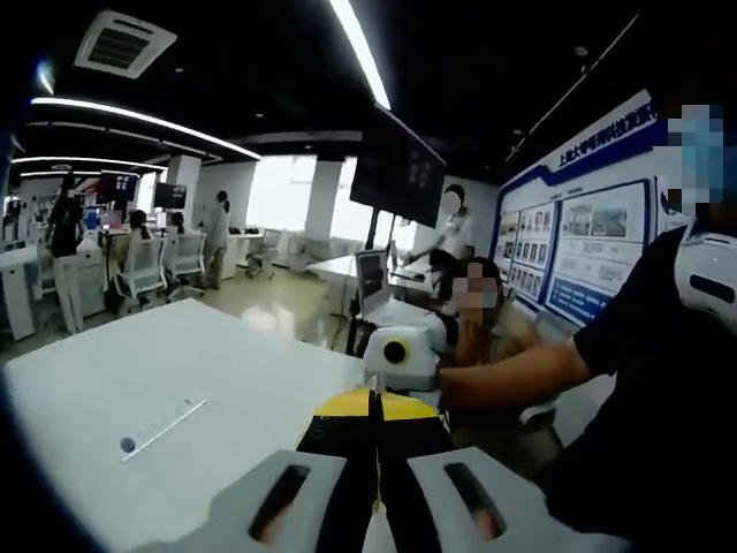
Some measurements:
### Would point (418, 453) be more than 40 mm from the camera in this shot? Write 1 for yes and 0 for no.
1

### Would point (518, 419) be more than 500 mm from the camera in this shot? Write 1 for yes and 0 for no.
1

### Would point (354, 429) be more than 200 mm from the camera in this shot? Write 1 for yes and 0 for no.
0

